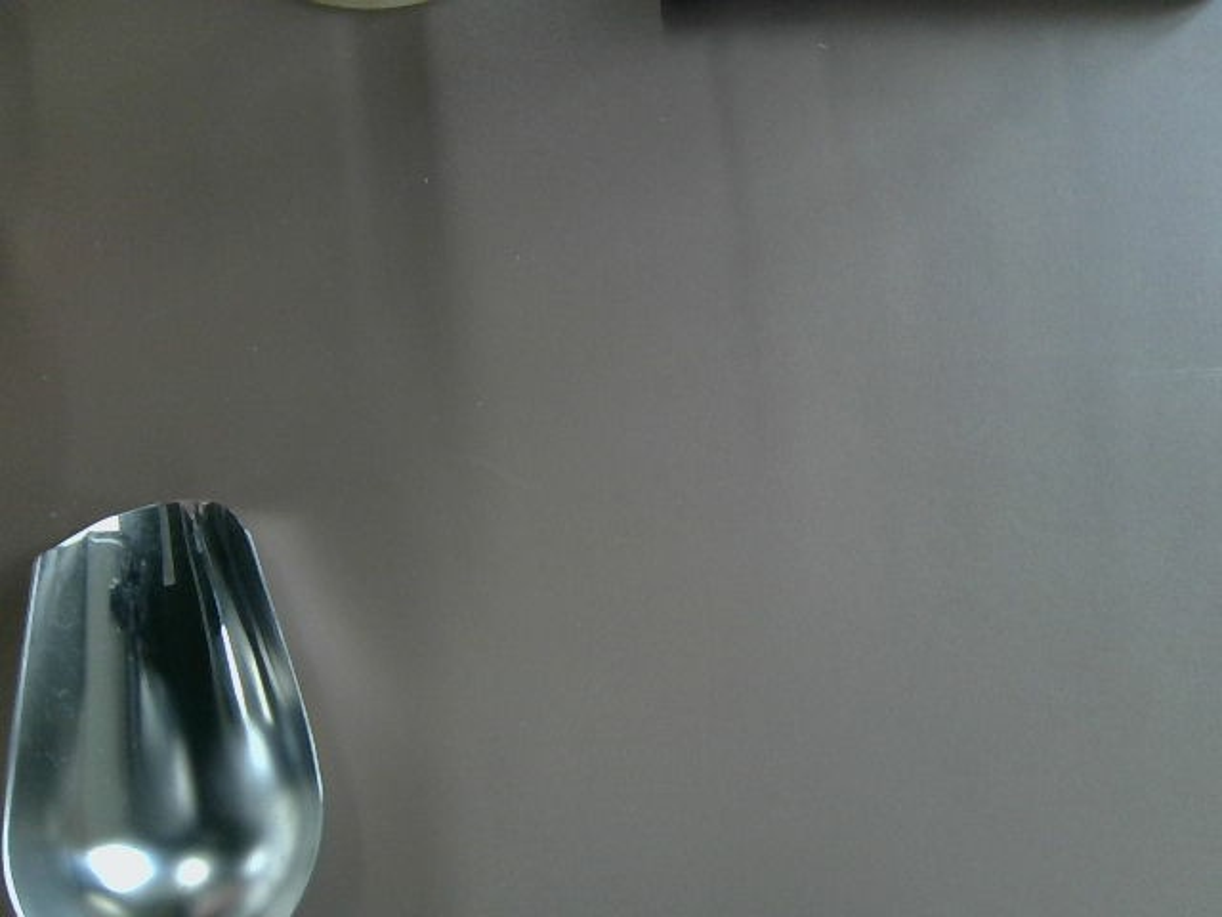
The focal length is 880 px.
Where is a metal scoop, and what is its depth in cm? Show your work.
Location: (167, 791)
Edges: (16, 709), (302, 709)
Apparent size = 302 − 16 = 286 px
Physical size ≈ 8.7 cm
Distance = focal length × physical size / apparent size = 880 × 8.7 / 286 = 26.8 cm
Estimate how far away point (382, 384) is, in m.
0.305
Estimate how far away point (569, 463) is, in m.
0.308
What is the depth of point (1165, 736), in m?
0.320
